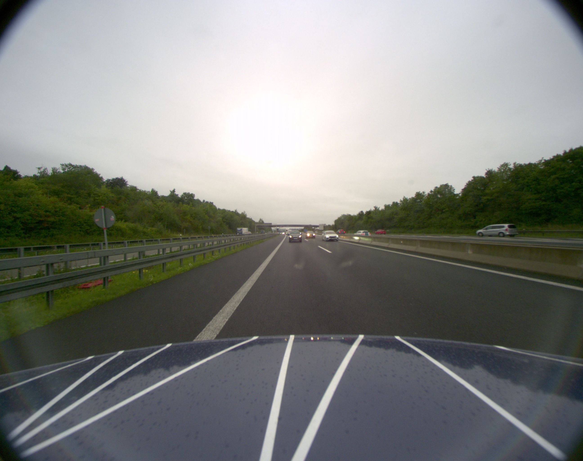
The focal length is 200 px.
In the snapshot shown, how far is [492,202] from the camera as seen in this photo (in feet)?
131

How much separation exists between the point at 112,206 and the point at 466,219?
273 ft

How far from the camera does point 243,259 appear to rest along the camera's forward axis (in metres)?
12.4

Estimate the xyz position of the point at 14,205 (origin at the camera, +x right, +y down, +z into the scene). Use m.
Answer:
(-22.16, -2.14, 16.30)

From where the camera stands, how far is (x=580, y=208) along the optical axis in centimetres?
2734

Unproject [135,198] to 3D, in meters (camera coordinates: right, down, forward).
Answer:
(-45.10, -9.72, 58.92)

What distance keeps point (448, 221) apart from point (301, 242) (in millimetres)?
39827

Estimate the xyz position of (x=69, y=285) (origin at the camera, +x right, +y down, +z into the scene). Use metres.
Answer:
(-5.00, 1.18, 4.59)

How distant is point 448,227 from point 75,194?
84812 mm

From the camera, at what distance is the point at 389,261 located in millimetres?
10245

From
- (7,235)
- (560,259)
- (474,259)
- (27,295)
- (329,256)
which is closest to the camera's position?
(27,295)

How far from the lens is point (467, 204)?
4250 centimetres

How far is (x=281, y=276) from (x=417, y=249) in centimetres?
924

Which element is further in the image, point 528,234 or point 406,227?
point 406,227

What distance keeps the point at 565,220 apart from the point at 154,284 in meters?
47.8

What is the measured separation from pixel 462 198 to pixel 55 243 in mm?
65934

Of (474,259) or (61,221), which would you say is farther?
(61,221)

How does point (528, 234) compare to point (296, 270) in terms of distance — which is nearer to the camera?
point (296, 270)

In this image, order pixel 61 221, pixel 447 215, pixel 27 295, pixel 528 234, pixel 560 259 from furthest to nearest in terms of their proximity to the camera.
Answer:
pixel 447 215 → pixel 528 234 → pixel 61 221 → pixel 560 259 → pixel 27 295

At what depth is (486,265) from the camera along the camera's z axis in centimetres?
785

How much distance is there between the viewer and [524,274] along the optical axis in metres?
6.50

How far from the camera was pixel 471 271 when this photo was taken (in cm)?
744

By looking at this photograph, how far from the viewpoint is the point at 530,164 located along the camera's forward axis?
117 ft
